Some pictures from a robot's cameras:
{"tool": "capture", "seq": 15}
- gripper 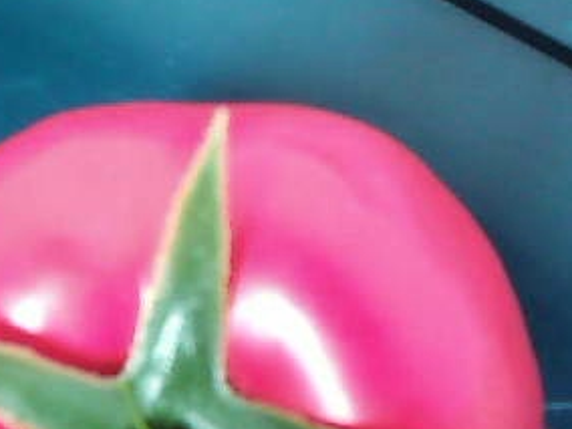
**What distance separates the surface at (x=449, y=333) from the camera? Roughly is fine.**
The depth is 0.08 m.

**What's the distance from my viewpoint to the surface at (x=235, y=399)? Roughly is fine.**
Roughly 0.07 m.

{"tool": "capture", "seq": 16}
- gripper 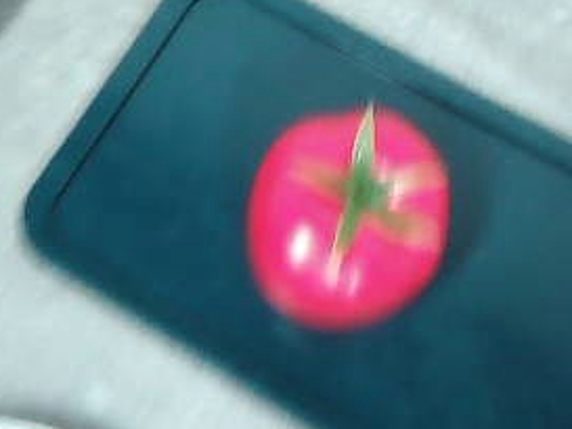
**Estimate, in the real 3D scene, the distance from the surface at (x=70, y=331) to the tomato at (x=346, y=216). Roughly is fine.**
Best guess: 0.14 m.

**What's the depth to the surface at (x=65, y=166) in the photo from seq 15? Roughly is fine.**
Approximately 0.08 m.

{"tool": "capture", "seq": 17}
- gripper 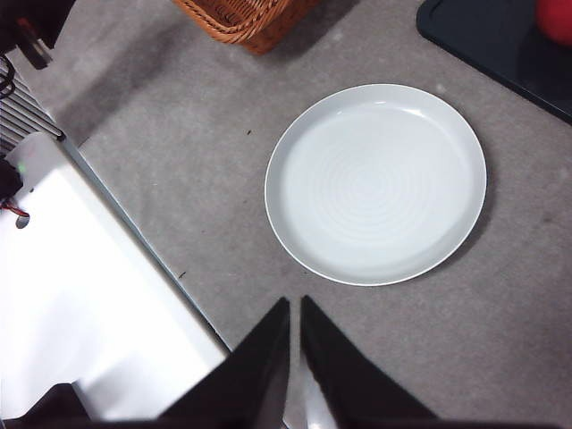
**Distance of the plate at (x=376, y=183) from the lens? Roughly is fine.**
Close to 0.35 m.

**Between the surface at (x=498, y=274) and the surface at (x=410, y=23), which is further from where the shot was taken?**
The surface at (x=410, y=23) sits farther back.

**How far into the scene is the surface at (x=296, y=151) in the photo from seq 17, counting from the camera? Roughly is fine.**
Looks like 0.38 m.

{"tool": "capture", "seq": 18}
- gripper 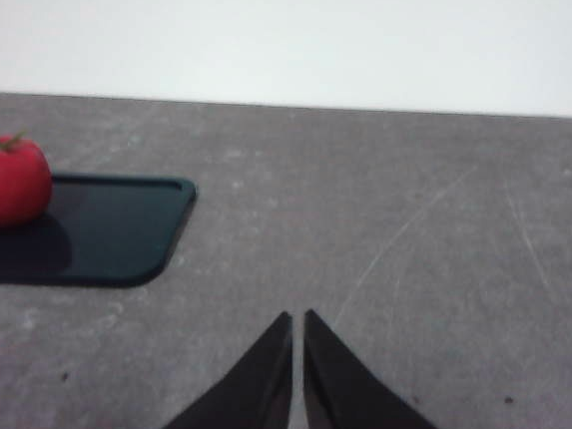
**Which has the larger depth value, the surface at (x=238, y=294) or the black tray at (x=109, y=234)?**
The black tray at (x=109, y=234) is more distant.

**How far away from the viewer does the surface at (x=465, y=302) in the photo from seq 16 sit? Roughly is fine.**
It's 0.39 m away.

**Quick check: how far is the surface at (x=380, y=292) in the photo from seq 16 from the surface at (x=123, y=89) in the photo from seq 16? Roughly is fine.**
That's roughly 0.15 m.

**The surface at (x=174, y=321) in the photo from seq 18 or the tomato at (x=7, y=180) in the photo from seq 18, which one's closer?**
Closer: the surface at (x=174, y=321) in the photo from seq 18

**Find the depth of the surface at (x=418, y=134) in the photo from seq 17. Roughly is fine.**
The surface at (x=418, y=134) in the photo from seq 17 sits about 0.36 m away.

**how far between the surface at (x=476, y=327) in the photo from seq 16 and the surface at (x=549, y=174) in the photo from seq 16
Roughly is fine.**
0.07 m

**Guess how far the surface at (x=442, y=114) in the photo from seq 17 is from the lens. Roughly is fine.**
Looks like 0.35 m.

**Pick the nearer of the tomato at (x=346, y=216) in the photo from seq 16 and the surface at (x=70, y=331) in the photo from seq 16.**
The tomato at (x=346, y=216) in the photo from seq 16.

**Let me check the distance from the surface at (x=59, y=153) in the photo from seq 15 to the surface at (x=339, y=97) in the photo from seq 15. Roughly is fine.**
Around 0.07 m, point to point.

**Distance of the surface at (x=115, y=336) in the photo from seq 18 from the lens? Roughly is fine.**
Roughly 0.28 m.

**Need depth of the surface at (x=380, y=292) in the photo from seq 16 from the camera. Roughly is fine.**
That's 0.34 m.

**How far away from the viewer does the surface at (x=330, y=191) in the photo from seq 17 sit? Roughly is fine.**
It's roughly 0.36 m from the lens.

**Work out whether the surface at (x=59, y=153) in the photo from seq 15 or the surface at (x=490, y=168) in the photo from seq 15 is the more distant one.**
The surface at (x=490, y=168) in the photo from seq 15 sits farther back.

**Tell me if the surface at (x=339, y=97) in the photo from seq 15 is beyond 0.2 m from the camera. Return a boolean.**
false

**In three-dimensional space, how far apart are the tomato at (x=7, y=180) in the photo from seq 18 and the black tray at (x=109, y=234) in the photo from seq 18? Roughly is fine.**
That's roughly 0.08 m.

